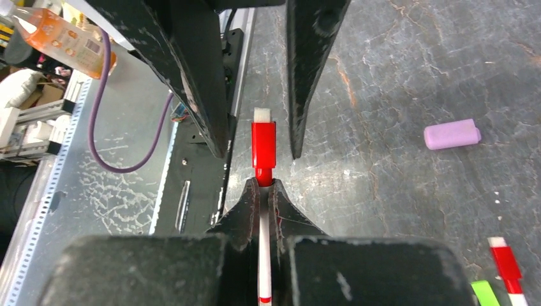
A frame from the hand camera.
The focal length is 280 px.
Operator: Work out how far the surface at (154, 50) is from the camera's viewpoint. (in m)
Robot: 0.097 m
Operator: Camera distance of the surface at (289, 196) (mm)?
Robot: 327 mm
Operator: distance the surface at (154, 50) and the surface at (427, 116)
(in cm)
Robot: 27.3 cm
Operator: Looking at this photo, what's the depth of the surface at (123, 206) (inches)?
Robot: 18.4 in
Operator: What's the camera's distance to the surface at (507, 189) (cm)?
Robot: 23.2 cm
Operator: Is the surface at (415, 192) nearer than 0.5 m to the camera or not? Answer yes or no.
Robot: Yes
